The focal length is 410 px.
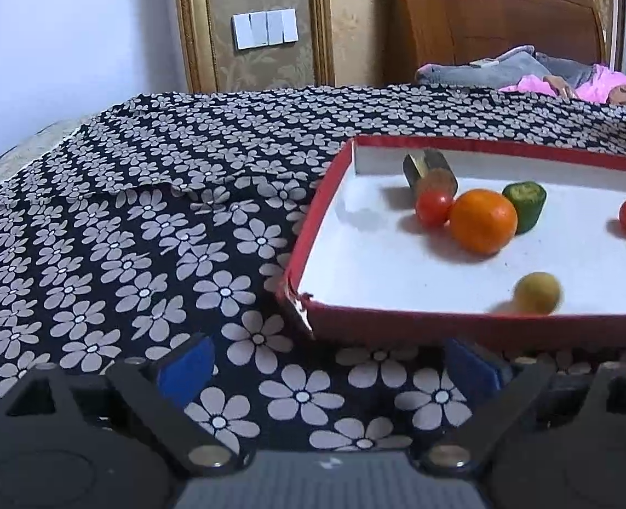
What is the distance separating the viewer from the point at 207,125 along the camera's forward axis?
51.5 centimetres

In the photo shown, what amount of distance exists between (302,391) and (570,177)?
28.6 cm

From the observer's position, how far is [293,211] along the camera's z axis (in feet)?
0.98

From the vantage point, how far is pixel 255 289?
23.7 cm

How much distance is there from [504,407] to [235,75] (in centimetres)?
100.4

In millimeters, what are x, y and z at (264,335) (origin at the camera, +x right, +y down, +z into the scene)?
(-25, 42, 208)

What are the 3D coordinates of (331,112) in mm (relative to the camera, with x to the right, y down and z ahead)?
(23, -182, 503)

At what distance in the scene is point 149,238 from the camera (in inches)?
11.60

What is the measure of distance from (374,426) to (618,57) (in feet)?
11.40

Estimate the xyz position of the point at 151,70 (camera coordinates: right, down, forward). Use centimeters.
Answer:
(-40.5, -45.2, 88.6)

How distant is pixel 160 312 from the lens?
0.22 metres

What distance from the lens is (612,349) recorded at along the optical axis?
168mm

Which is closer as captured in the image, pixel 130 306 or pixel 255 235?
pixel 130 306

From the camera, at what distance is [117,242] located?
11.49 inches

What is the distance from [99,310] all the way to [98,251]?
0.07m

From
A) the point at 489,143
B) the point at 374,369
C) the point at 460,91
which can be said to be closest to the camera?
the point at 374,369

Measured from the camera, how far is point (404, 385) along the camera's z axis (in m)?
0.18

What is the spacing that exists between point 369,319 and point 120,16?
38.29 inches

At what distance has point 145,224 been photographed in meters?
0.31

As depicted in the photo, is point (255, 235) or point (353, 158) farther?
point (353, 158)

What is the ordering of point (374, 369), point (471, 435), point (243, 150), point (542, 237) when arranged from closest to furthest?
point (471, 435), point (374, 369), point (542, 237), point (243, 150)

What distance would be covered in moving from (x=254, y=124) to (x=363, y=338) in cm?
39.4

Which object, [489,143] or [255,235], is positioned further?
[489,143]
